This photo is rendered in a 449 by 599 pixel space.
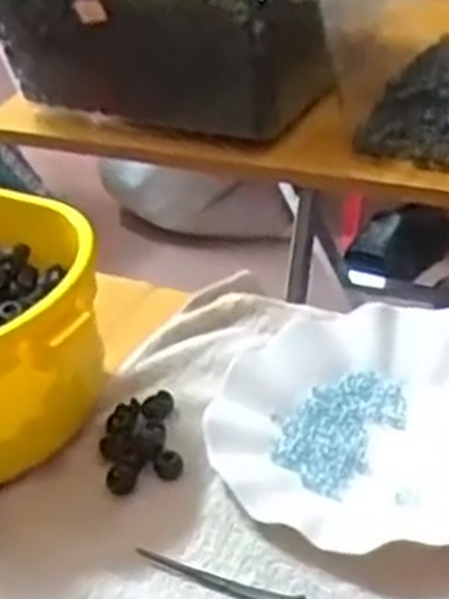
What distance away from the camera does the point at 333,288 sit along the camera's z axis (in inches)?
56.01

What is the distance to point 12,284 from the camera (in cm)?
57.6

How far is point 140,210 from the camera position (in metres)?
1.74

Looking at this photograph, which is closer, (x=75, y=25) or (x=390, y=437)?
(x=390, y=437)

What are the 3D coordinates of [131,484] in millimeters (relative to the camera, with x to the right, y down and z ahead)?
(-49, 98, 529)

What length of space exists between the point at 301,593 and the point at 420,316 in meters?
0.20

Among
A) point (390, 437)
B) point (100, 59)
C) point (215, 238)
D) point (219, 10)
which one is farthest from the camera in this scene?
point (215, 238)

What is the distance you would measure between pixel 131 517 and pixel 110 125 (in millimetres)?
492

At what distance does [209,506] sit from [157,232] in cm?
125.6

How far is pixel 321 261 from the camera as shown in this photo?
1402 mm

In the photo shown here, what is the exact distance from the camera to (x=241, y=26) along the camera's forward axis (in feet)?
2.62

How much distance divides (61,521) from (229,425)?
100mm

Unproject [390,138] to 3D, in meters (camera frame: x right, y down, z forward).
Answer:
(0.135, -0.128, 0.820)

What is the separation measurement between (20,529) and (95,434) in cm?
6.9

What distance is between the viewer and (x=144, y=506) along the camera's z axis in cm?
52.0

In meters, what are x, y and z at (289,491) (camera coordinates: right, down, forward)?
(0.033, 0.098, 0.502)

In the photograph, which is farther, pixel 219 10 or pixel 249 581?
pixel 219 10

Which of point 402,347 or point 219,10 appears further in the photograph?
point 219,10

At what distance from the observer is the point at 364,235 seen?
157.4cm

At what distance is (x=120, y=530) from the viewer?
0.51 m

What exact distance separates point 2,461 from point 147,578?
9.9 cm

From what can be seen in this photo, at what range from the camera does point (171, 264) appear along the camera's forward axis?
1.75m

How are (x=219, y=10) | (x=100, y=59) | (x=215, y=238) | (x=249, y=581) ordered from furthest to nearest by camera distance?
(x=215, y=238), (x=100, y=59), (x=219, y=10), (x=249, y=581)
